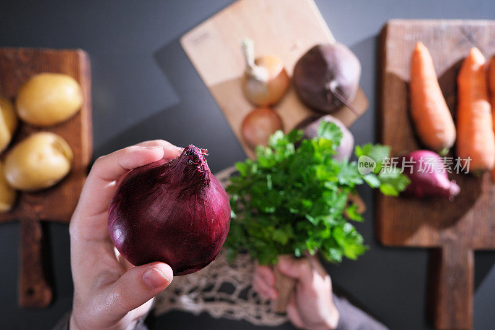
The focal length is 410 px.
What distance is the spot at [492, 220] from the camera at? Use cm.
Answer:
62.0 centimetres
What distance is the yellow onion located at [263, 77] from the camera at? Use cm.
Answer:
57.9 centimetres
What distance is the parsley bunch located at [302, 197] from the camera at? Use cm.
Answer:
46.9 centimetres
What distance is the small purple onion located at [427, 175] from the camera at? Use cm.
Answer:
58.0 centimetres
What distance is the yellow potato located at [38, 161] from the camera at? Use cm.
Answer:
56.1 centimetres
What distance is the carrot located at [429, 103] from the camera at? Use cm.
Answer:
58.4 centimetres
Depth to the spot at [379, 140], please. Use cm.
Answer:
63.1 centimetres
